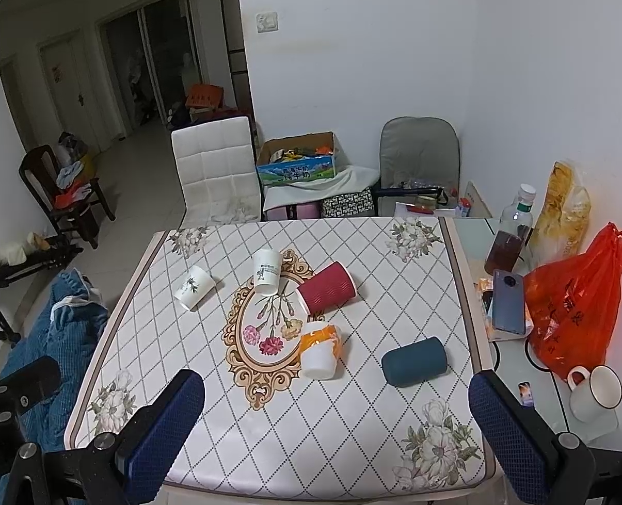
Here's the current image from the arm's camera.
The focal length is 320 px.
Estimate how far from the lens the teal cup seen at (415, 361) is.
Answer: 19.1 inches
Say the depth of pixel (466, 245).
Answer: 29.9 inches
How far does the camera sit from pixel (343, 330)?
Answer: 24.0 inches
